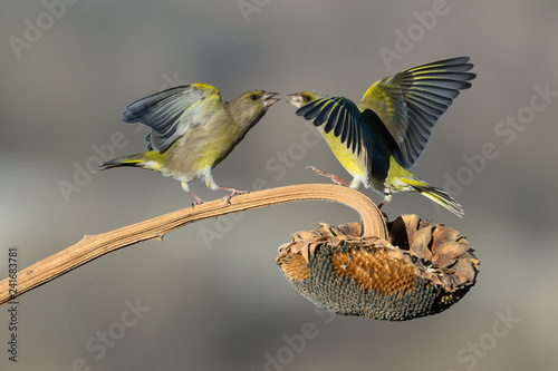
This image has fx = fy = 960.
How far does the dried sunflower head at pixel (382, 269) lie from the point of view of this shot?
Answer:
61.0 cm
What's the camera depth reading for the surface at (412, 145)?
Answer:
82.1 cm
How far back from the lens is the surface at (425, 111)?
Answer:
81.3 cm
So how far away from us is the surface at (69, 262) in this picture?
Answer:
59.9 cm
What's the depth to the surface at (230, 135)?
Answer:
81.2 cm
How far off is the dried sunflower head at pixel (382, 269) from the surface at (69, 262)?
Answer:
19.7 cm
